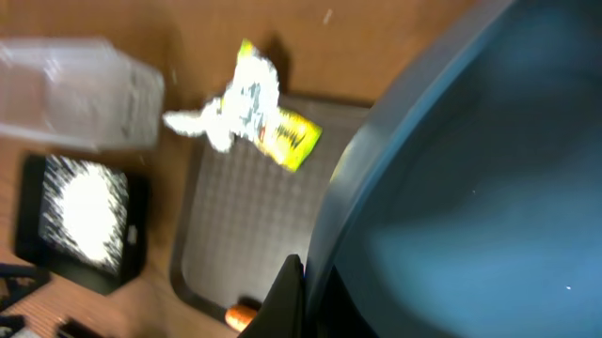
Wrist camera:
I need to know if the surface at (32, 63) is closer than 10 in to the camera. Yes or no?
No
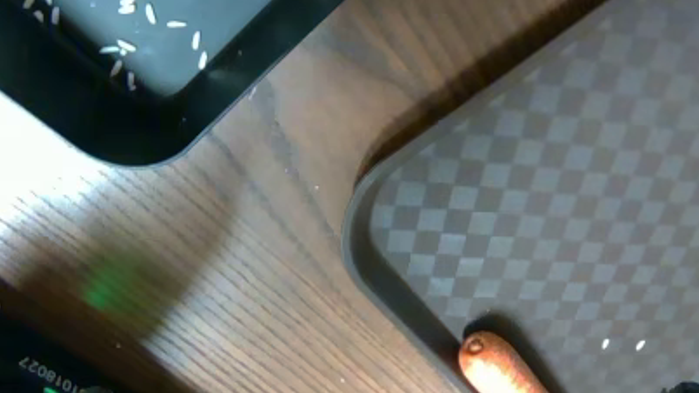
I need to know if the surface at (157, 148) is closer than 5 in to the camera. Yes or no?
No
